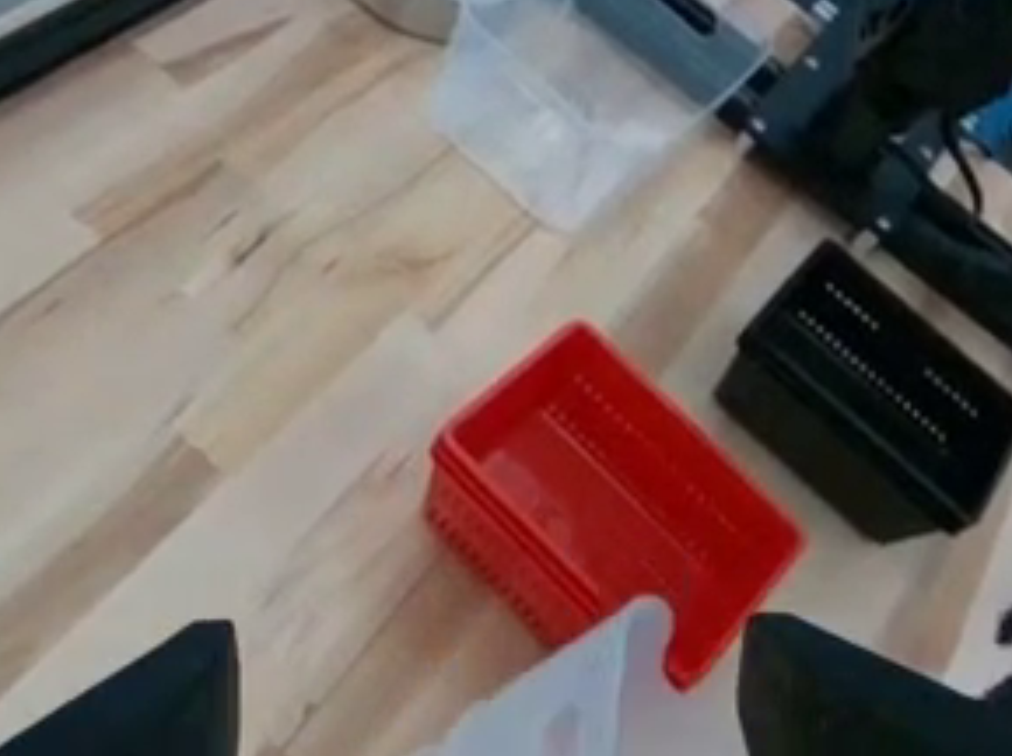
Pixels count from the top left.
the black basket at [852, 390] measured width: 156 mm.
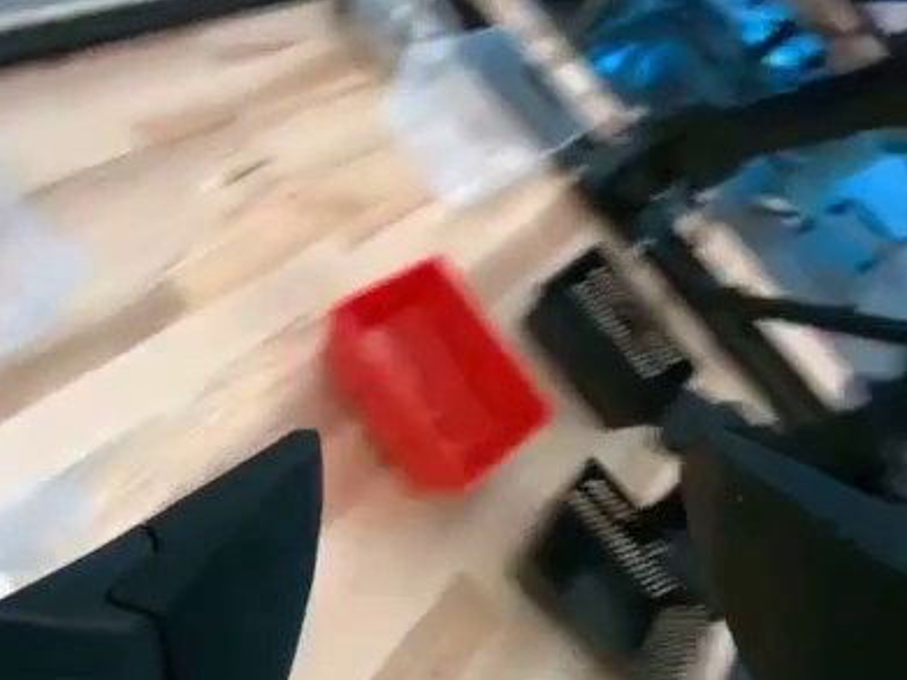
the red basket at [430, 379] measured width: 124 mm.
